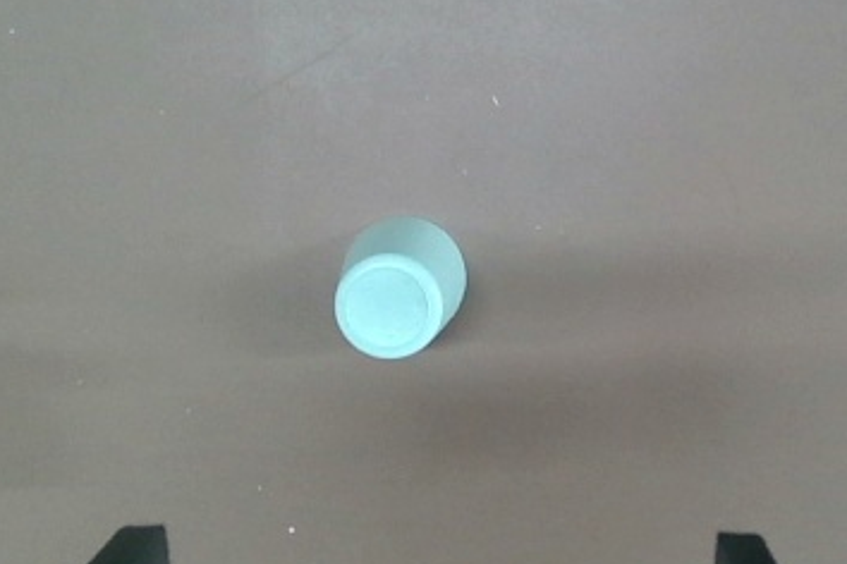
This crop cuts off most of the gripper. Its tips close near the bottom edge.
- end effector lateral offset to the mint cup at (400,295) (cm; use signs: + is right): -4.5
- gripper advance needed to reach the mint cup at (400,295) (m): 0.320
